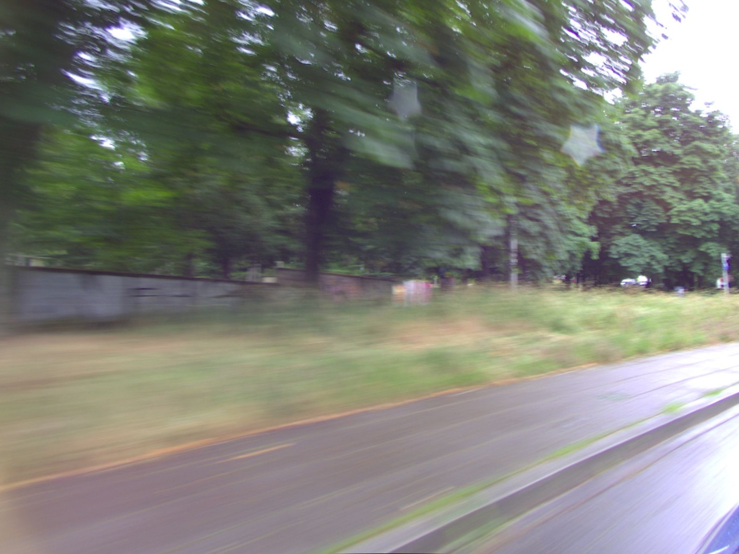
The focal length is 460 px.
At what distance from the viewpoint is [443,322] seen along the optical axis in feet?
28.6

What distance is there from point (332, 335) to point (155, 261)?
45.4 feet

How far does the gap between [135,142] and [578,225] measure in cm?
2826

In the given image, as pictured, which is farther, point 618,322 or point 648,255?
point 648,255

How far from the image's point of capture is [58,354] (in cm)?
508

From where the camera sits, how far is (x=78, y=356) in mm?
4937

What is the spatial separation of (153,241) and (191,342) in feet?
51.5

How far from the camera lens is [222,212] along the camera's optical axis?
2471 centimetres

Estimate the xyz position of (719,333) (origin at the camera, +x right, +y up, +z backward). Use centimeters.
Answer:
(849, -131, -1071)

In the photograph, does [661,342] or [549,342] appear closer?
[549,342]

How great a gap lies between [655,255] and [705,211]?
4114 millimetres

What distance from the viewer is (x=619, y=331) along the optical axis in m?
8.46

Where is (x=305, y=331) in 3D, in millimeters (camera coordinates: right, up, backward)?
(-992, -815, -7186)

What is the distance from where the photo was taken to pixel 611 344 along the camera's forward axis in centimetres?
790

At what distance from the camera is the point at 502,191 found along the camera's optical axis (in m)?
12.0

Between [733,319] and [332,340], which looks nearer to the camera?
[332,340]

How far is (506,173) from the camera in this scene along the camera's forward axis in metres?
9.62

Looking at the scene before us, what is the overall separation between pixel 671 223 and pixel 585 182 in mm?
18206

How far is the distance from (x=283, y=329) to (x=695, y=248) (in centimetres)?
3519

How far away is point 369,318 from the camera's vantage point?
7.67 m

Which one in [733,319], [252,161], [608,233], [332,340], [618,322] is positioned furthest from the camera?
[608,233]

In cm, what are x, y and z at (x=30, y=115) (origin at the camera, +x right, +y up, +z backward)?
(-295, 136, -415)

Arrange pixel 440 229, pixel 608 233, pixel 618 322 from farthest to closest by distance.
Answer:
pixel 608 233 > pixel 618 322 > pixel 440 229
